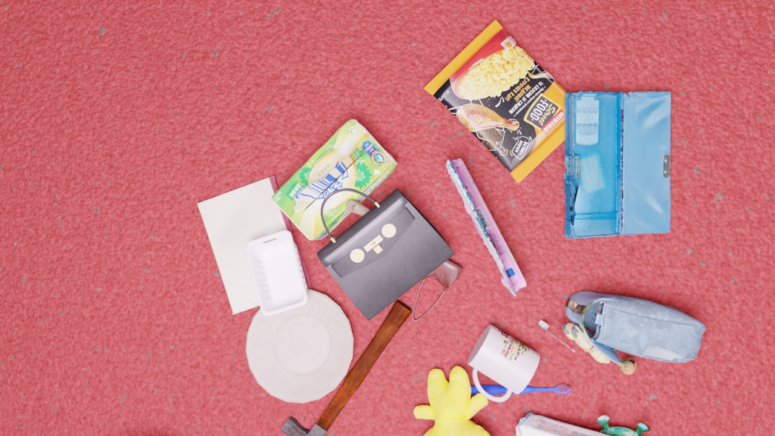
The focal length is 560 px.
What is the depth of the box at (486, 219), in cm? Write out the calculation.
Opposite edges: (453, 160), (518, 291)
Real size ≈ 22.5 cm
Size in pixels = √((518 − 453)² + (291 − 160)²) = 146 px
Distance from the camera = focal length × real size ÷ size in pixels = 560 × 22.5 ÷ 146 = 86.3 cm
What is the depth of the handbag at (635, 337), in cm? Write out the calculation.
Opposite edges: (565, 312), (699, 349)
Real size ≈ 21.4 cm
Size in pixels = √((699 − 565)² + (349 − 312)²) = 139 px
Distance from the camera = focal length × real size ÷ size in pixels = 560 × 21.4 ÷ 139 = 86.2 cm
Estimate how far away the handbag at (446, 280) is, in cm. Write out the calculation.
Opposite edges: (456, 263), (413, 319)
Real size ≈ 12.0 cm
Size in pixels = √((456 − 413)² + (319 − 263)²) = 71 px
Distance from the camera = focal length × real size ÷ size in pixels = 560 × 12.0 ÷ 71 = 94.6 cm
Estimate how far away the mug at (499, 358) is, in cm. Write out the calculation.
Opposite edges: (472, 349), (528, 384)
Real size ≈ 10.5 cm
Size in pixels = √((528 − 472)² + (384 − 349)²) = 66 px
Distance from the camera = focal length × real size ÷ size in pixels = 560 × 10.5 ÷ 66 = 89.1 cm
